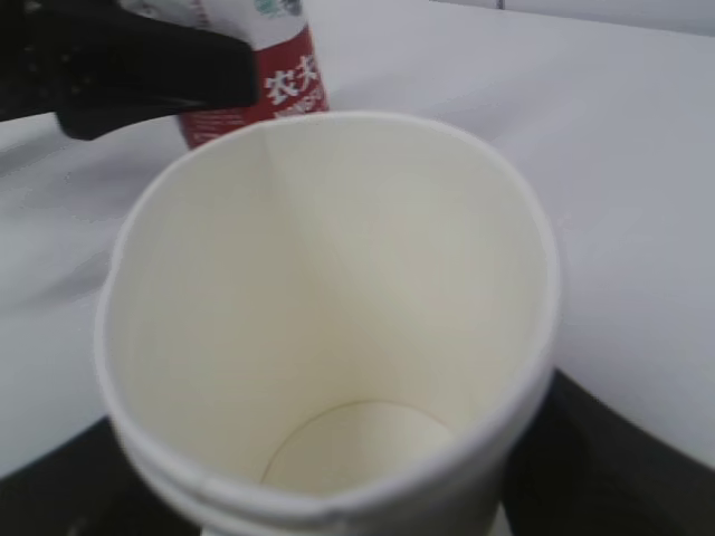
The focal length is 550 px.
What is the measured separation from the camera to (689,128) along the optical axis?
0.273 metres

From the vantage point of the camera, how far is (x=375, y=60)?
43.5 centimetres

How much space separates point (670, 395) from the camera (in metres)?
0.162

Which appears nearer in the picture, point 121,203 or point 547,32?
point 121,203

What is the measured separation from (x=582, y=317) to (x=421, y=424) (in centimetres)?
7.2

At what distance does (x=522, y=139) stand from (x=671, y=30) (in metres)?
0.163

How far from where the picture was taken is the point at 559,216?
23.8cm

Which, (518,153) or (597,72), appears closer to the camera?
(518,153)

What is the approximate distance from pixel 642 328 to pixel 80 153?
0.384 meters

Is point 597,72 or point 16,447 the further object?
point 597,72

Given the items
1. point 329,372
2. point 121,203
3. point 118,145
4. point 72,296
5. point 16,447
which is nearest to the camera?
point 329,372

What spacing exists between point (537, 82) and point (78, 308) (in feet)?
0.956

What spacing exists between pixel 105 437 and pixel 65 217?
0.290 metres

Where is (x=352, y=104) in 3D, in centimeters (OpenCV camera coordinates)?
(-0.5, -9.8, 37.6)

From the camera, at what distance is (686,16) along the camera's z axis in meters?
0.354

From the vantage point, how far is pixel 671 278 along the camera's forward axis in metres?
0.198

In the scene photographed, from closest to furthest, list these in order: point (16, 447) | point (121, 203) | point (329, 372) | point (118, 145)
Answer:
point (329, 372)
point (16, 447)
point (121, 203)
point (118, 145)

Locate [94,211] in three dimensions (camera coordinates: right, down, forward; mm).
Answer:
(-158, -22, 328)

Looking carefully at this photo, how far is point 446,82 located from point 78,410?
29.3 centimetres

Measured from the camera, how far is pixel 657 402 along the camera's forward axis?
161 millimetres

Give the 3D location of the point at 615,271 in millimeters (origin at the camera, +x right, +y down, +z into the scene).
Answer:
(95, 9, 206)

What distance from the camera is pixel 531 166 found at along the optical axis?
0.273 m

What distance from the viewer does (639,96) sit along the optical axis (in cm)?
30.8
